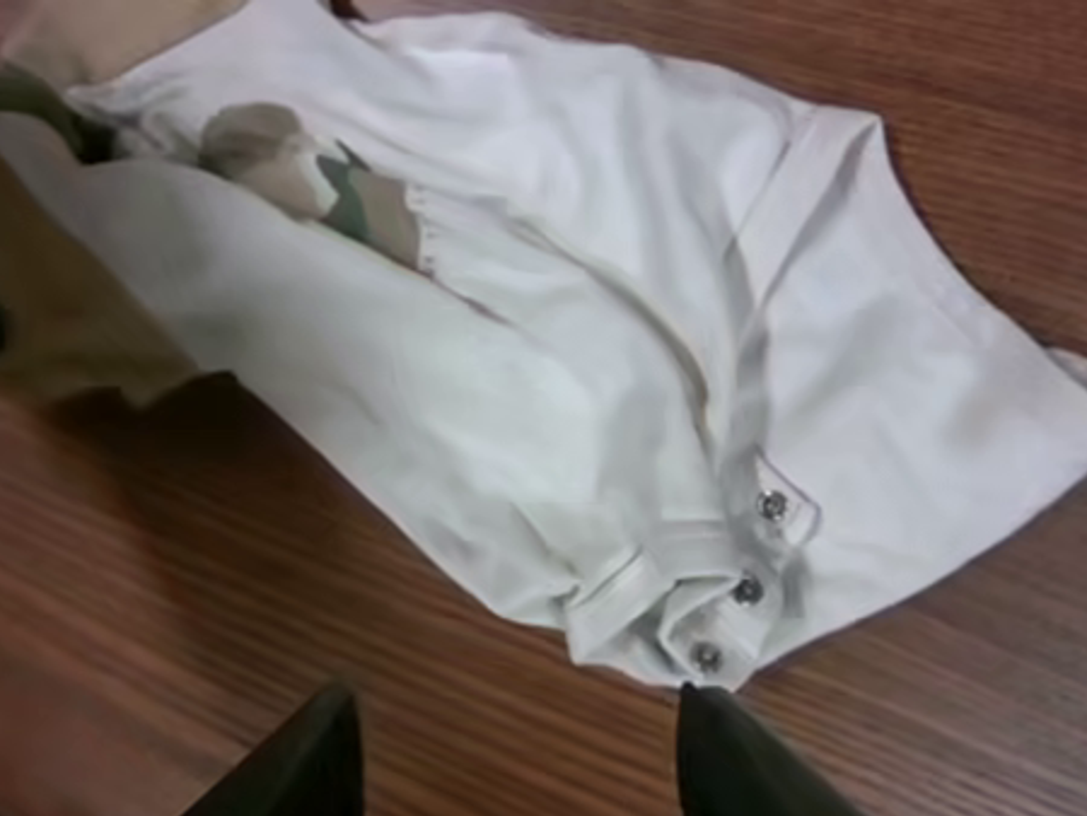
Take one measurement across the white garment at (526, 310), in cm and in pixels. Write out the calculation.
Real span ~ 18.0 cm
Opposite edges: (353, 482), (756, 85)
Span in pixels = sqrt((756 - 353)**2 + (482 - 85)**2) = 566 px
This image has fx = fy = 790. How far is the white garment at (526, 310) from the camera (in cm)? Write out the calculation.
Depth = focal length * real span / span in pixels = 790 * 18.0 / 566 = 25.1 cm
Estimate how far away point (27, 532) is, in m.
0.339
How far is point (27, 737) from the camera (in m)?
0.364
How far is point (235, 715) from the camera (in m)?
0.322
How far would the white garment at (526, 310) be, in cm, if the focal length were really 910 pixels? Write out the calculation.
Depth = focal length * real span / span in pixels = 910 * 18.0 / 566 = 28.9 cm
